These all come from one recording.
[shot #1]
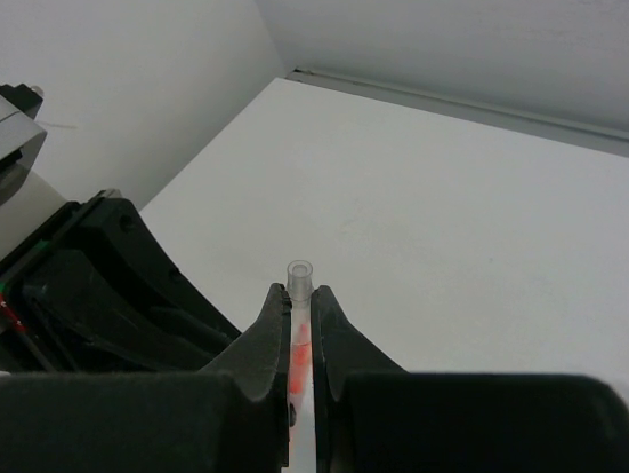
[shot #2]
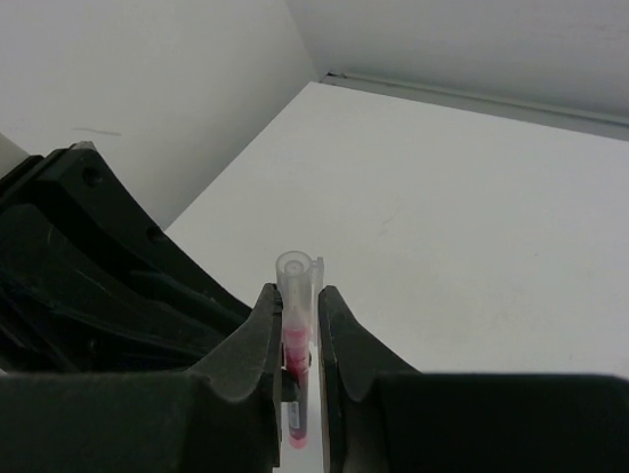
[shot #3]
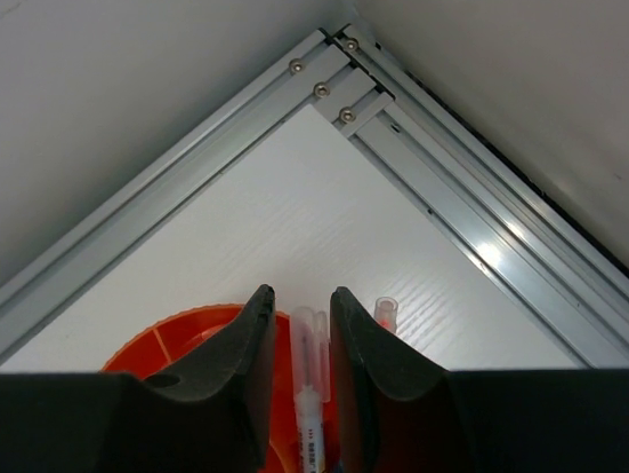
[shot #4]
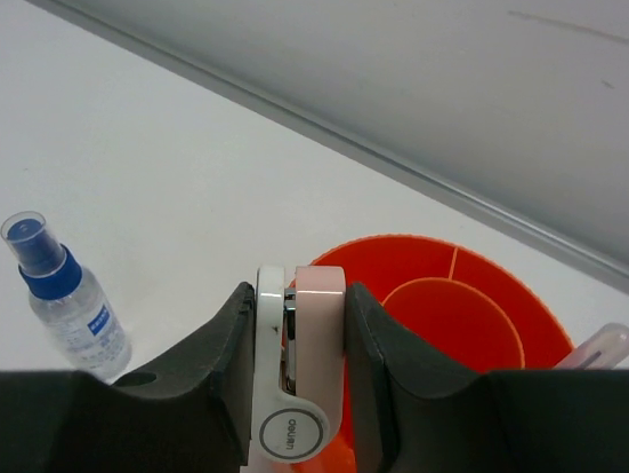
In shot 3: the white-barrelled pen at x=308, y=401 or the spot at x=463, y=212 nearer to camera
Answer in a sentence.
Weighing the white-barrelled pen at x=308, y=401 against the spot at x=463, y=212 for camera distance, the nearer is the white-barrelled pen at x=308, y=401.
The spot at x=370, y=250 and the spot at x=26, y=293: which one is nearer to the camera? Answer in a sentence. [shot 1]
Between the spot at x=370, y=250 and the spot at x=26, y=293, the lens is nearest to the spot at x=26, y=293.
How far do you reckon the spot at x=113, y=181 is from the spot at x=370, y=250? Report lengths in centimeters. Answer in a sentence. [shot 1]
The straight-line distance between the spot at x=113, y=181 and the spot at x=370, y=250 is 50.9 centimeters.
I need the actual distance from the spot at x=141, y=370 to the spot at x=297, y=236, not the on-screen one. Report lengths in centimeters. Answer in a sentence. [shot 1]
Measured point to point, the spot at x=141, y=370 and the spot at x=297, y=236 are 41.7 centimeters apart.
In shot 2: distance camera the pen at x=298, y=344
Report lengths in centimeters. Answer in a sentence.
Looking through the camera, the pen at x=298, y=344 is about 16.2 centimeters away.
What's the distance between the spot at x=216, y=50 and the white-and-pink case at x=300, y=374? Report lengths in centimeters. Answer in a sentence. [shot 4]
Taking depth into account, the spot at x=216, y=50 and the white-and-pink case at x=300, y=374 are 46.5 centimeters apart.
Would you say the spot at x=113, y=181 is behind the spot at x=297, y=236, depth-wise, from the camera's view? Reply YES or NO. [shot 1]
YES
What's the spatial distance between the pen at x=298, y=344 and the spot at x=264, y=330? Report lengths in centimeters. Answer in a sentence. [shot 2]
The actual distance between the pen at x=298, y=344 and the spot at x=264, y=330 is close to 6.2 centimeters.
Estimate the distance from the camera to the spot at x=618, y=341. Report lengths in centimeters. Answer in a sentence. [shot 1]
The range from the camera to the spot at x=618, y=341 is 39.1 centimeters.
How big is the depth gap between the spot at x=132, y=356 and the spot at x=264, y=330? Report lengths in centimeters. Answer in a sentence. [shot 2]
The difference in camera distance, the spot at x=132, y=356 minus the spot at x=264, y=330, is 7.5 centimeters.
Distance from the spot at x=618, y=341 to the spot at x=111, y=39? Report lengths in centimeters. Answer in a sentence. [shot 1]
The spot at x=111, y=39 and the spot at x=618, y=341 are 77.6 centimeters apart.
